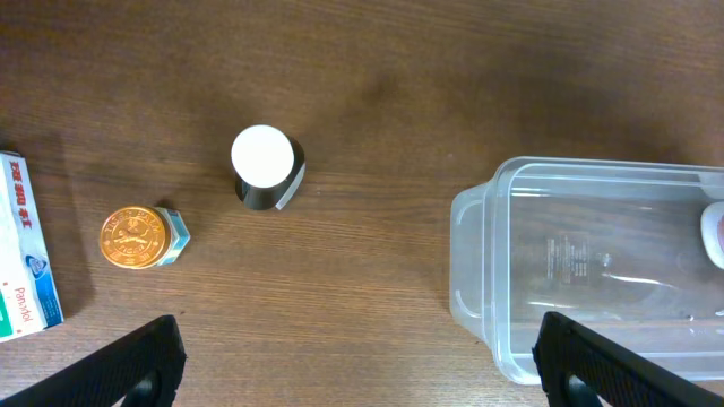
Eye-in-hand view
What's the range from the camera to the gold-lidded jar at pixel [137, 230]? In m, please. 0.225 m
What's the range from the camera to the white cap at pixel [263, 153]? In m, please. 0.182 m
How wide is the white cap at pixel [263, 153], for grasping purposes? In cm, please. 3.0 cm
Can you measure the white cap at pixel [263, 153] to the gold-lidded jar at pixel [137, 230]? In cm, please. 10.7 cm
